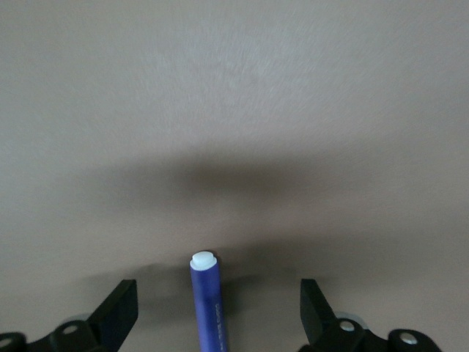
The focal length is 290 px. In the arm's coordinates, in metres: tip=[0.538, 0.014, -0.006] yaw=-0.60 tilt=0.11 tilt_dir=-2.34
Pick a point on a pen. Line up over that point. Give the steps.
Pen: pixel (207, 303)
Spot straight below the gripper: (218, 286)
Gap right in the picture ≈ -0.006 m
Gap up in the picture ≈ -0.004 m
Picture right, in the arm's axes = (cos(yaw), sin(yaw)) = (cos(-0.60), sin(-0.60)) = (0.825, -0.565)
Picture up, in the arm's axes = (-sin(yaw), cos(yaw)) = (0.565, 0.825)
Move = gap right * picture right + gap up * picture up = -0.006 * (0.825, -0.565) + (-0.004) * (0.565, 0.825) = (-0.007, 0.000) m
Goal = tip + move = (0.538, 0.014) + (-0.007, 0.000) = (0.531, 0.014) m
Length of the move = sqrt((-0.007)^2 + 0.000^2) = 0.007 m
Lined up before moving (within 0.02 m)? 0.007 < 0.02, so yes
